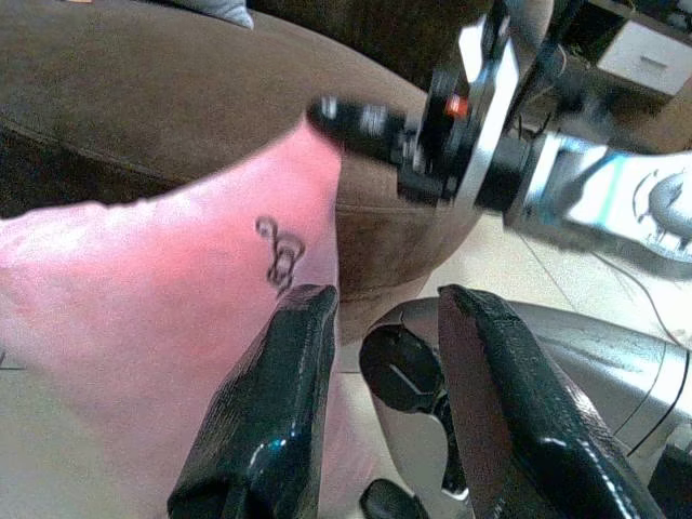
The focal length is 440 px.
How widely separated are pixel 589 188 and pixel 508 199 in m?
0.042

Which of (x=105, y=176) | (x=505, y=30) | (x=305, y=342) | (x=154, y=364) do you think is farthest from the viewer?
(x=105, y=176)

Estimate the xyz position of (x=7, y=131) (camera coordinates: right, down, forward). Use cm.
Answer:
(-28.5, -10.8, 36.0)

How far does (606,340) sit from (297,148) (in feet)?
0.788

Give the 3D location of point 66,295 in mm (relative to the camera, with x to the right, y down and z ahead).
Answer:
(-172, 21, 263)

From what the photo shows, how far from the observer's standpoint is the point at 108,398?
0.301 meters

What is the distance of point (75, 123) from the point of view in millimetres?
355

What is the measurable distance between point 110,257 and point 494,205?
0.767 feet

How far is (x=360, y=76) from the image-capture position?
544 mm

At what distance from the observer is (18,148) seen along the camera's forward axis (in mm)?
369

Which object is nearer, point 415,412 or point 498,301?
point 498,301

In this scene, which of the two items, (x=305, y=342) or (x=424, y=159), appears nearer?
(x=305, y=342)

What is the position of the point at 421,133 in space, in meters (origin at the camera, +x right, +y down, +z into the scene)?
(0.040, -0.073, 0.250)

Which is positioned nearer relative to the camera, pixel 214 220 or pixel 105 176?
pixel 214 220

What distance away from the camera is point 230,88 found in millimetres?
412

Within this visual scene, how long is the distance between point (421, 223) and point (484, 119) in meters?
0.264

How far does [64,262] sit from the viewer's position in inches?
10.17

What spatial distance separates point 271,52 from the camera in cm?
48.9

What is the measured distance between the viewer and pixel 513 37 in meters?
0.226

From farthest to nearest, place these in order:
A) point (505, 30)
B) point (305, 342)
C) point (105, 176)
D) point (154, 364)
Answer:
point (105, 176), point (154, 364), point (505, 30), point (305, 342)

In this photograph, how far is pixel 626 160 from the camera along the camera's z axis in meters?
0.222

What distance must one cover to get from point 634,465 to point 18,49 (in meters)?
0.557

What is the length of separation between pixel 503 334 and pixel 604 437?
0.020m
